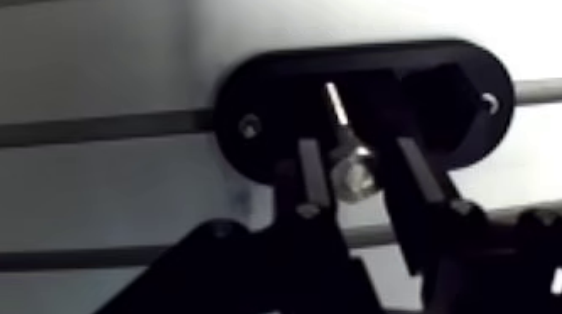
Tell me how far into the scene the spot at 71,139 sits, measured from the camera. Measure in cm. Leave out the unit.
22.1

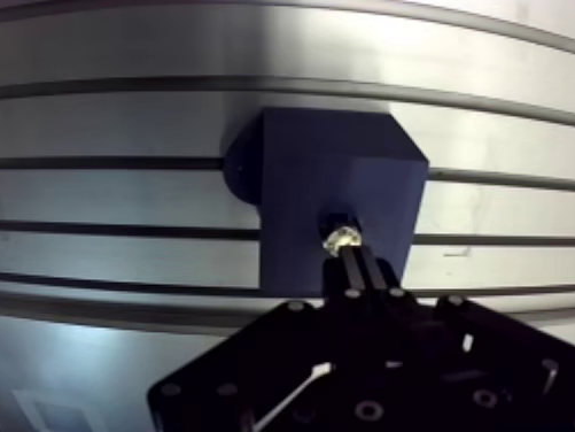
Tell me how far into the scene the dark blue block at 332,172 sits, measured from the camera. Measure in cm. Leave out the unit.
19.0

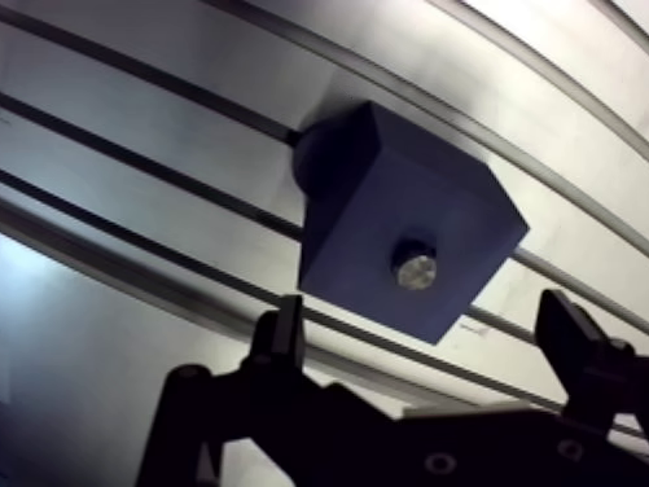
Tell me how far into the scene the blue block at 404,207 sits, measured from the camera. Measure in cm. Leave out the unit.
19.4

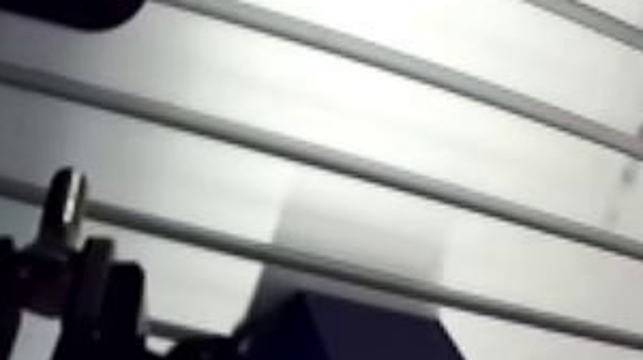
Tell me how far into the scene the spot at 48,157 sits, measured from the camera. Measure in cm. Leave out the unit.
33.4

